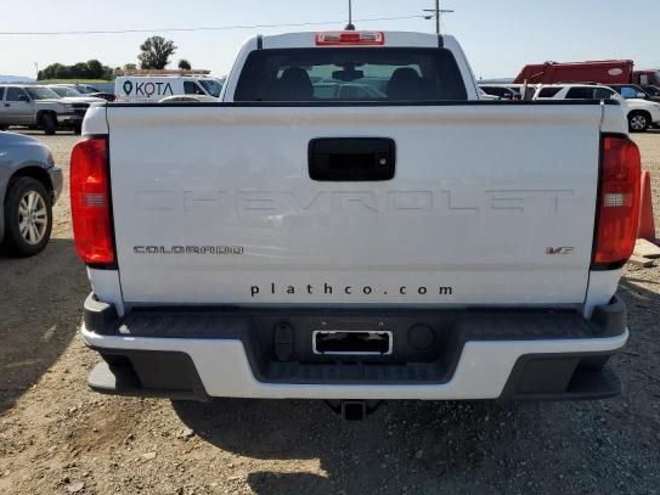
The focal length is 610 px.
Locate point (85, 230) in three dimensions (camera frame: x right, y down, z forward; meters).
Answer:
(-0.94, -0.07, 2.37)

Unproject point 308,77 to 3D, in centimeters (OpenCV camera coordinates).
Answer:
(-14, -113, 404)

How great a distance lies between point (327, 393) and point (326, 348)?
207 millimetres

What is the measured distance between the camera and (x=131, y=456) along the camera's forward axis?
2965 millimetres

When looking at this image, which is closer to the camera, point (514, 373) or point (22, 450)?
point (514, 373)

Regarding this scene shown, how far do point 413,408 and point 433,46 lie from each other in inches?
95.8

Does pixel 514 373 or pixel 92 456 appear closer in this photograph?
pixel 514 373

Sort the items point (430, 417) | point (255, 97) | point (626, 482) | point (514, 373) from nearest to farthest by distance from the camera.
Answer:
point (514, 373)
point (626, 482)
point (430, 417)
point (255, 97)

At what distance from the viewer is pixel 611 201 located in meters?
2.23

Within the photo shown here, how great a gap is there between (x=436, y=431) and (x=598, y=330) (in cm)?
113

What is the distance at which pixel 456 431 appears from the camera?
3.10 m

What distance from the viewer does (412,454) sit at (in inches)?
115

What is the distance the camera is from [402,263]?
92.4 inches

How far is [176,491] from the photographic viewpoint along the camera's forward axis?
8.91 ft

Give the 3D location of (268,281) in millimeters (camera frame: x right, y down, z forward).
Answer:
(-243, 134, 2408)

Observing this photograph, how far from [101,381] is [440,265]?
1.44 metres

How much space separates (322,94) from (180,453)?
2.66 metres

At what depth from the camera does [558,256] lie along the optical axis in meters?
2.30

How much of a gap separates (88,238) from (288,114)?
35.9 inches

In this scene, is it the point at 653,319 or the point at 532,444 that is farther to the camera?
the point at 653,319

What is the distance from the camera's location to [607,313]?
2280 millimetres

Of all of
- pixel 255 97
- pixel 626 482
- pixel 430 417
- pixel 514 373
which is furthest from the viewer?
pixel 255 97

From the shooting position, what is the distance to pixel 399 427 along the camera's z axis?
3153 mm
